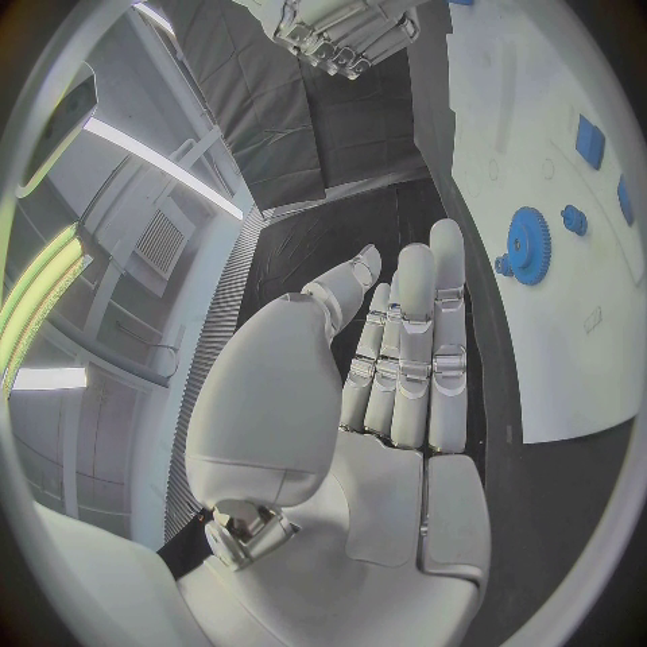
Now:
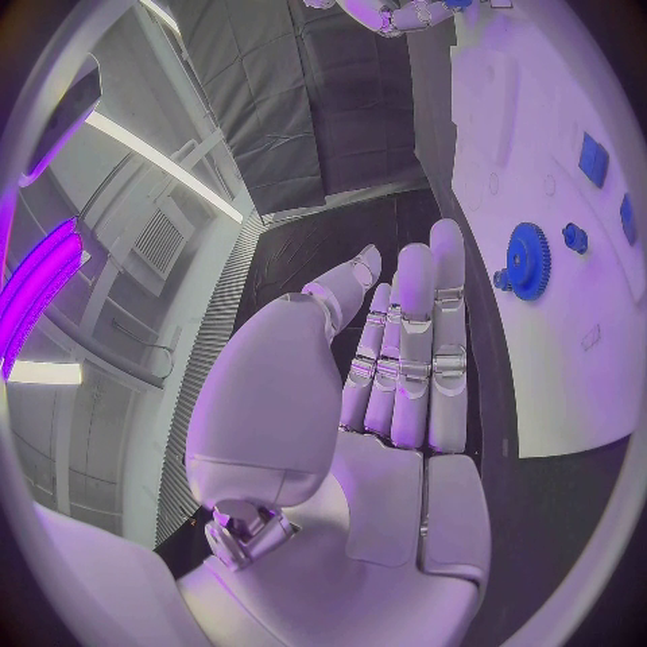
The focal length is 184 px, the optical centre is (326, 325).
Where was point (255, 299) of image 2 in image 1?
[258, 295]
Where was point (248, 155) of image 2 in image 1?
[247, 151]
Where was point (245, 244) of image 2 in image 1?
[247, 240]
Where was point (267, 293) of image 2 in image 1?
[269, 287]
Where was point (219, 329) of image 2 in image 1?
[222, 326]
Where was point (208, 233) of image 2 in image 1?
[209, 231]
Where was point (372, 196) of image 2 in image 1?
[372, 187]
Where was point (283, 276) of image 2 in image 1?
[285, 271]
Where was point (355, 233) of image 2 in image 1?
[356, 225]
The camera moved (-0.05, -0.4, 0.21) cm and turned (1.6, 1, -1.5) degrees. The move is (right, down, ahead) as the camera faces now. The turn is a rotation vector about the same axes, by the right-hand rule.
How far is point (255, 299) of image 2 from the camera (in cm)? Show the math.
Same point in image 1: (258, 295)
Lens distortion: small
With the camera's turn undone = (258, 295) rotated by (-1.6, -1, 1.5) degrees = (255, 298)
Shift in y = 298 - 299 = -1 px, too small to triangulate
Depth by eye: about 124.5 cm
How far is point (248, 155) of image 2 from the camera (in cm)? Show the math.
Same point in image 1: (247, 151)
Lens distortion: too large to triangulate
Depth by eye: about 99.9 cm
